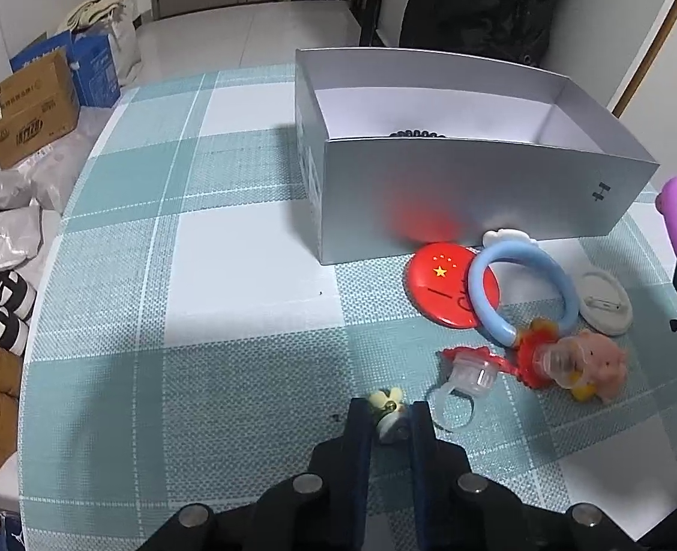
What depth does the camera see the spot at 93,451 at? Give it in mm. The depth is 105 mm.
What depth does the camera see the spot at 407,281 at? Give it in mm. The depth is 153 mm.
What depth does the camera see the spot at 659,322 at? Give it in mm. The depth is 151 mm.
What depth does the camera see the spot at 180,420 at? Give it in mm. The depth is 117 mm.
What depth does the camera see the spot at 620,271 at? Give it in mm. The depth is 171 mm.
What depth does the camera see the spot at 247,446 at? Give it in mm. The depth is 113 mm.
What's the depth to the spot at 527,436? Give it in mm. It's about 117 mm away.
